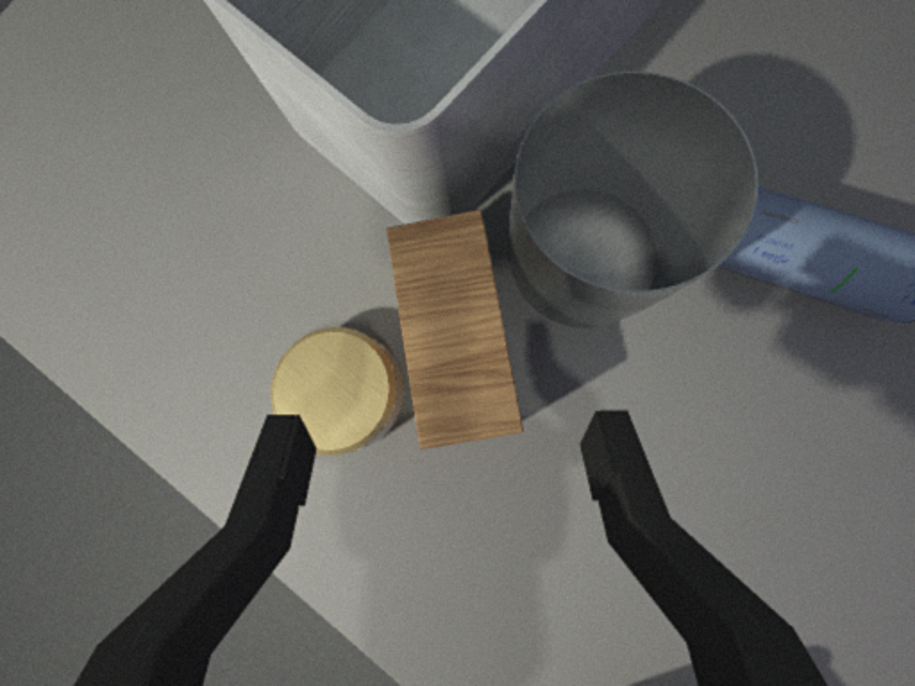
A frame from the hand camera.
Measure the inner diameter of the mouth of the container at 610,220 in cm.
11.2
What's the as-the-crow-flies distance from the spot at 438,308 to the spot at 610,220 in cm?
16.1
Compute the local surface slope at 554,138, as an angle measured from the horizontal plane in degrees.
89
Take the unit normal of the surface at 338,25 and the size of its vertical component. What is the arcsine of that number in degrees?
0
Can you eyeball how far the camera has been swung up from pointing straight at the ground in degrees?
9
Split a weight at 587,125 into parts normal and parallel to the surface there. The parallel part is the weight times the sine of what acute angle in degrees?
89
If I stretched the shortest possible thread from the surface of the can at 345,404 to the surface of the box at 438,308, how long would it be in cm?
1.7
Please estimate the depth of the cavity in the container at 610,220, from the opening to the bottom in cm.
10.9
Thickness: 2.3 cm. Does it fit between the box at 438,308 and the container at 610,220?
Nope
